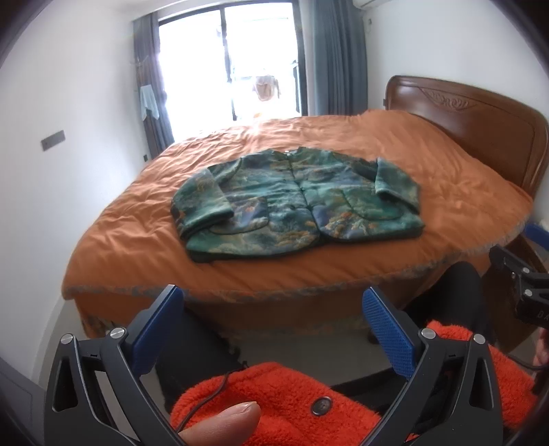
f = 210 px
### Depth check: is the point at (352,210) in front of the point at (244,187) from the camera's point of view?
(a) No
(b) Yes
b

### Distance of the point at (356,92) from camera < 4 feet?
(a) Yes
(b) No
b

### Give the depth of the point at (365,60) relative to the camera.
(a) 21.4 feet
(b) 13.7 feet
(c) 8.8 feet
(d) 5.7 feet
d

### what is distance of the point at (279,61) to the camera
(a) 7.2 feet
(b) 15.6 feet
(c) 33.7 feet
a

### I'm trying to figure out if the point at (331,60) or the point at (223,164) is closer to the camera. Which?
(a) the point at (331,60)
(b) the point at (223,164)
b

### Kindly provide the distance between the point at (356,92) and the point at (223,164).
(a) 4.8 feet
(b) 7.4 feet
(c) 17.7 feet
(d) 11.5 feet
b

